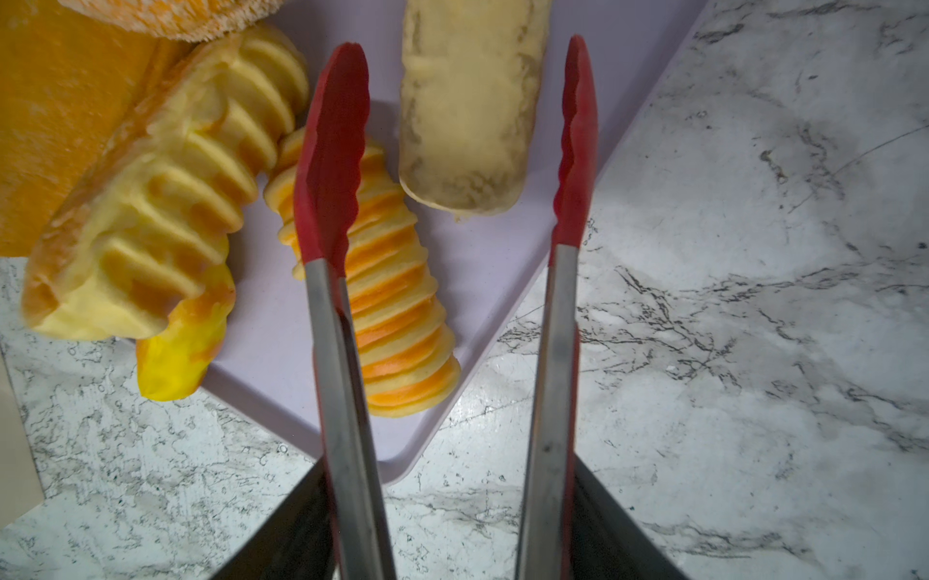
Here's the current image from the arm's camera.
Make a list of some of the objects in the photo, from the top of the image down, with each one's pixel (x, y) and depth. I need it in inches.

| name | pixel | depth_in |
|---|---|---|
| beige rectangular bread | [471, 84] | 4.9 |
| ridged yellow bread | [138, 236] | 4.1 |
| light purple tray | [484, 268] | 7.3 |
| ridged yellow bread | [405, 344] | 6.1 |
| yellow toy food | [172, 363] | 6.6 |

